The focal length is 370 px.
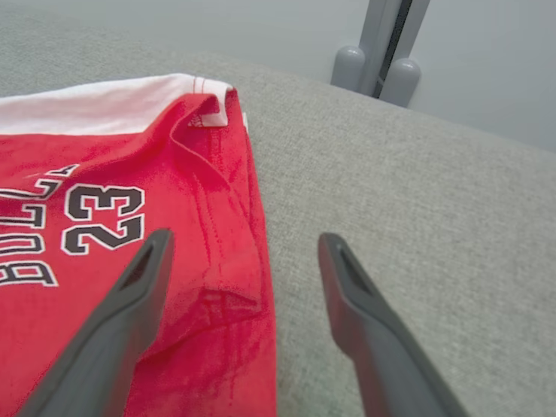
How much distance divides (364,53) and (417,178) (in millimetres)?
328

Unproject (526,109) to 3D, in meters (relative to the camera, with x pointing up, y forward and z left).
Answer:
(0.116, 0.455, -0.290)

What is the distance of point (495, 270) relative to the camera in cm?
17.4

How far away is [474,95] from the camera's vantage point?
1.535 ft

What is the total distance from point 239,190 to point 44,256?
85mm

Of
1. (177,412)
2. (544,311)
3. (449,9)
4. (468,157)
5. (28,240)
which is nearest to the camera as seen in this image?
(177,412)

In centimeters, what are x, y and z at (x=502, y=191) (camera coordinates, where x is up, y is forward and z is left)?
(0.9, 21.0, -12.2)

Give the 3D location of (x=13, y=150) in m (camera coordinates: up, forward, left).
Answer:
(0.027, 0.157, 0.120)

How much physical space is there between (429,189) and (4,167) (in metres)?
0.21

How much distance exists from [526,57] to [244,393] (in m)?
0.47

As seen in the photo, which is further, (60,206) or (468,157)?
(468,157)

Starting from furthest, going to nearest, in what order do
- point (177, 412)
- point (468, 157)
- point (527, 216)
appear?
point (468, 157) → point (527, 216) → point (177, 412)

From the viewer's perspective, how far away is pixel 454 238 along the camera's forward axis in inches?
7.24

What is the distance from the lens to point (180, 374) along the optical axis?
0.12 metres

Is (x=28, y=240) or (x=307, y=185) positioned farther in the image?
(x=307, y=185)

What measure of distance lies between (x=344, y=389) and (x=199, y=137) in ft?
0.43

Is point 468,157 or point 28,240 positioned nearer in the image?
point 28,240

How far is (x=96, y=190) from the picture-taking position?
15.6 cm

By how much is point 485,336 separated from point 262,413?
0.316ft

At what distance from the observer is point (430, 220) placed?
189 mm

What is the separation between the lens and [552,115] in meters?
0.45

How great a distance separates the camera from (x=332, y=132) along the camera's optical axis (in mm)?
226

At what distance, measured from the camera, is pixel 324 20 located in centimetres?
46.8
